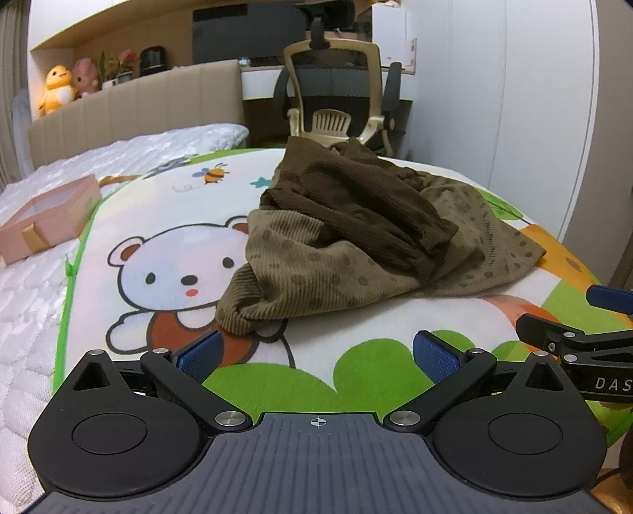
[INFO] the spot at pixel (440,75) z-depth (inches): 44
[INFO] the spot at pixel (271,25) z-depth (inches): 54
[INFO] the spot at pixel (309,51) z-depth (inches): 44
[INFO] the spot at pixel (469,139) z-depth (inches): 40
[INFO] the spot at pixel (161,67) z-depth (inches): 56
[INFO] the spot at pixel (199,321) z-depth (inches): 10
